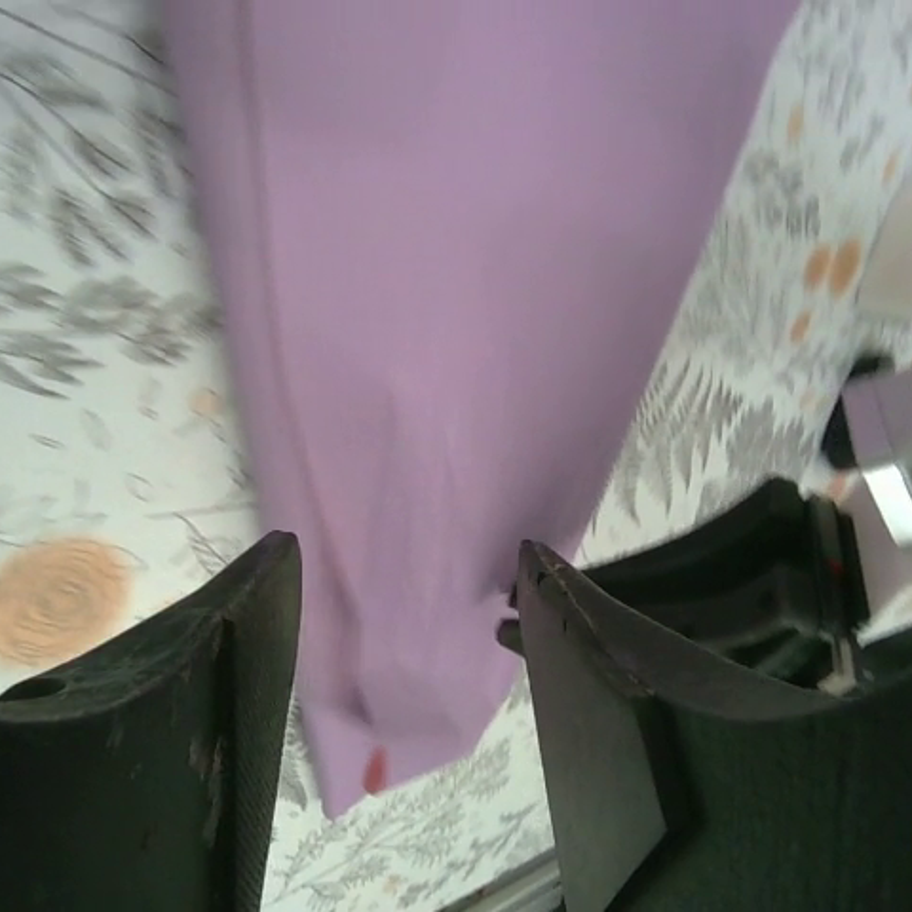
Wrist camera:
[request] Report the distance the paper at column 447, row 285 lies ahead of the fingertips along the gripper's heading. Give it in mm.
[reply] 139 mm.
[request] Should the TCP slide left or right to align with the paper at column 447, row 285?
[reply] Right.
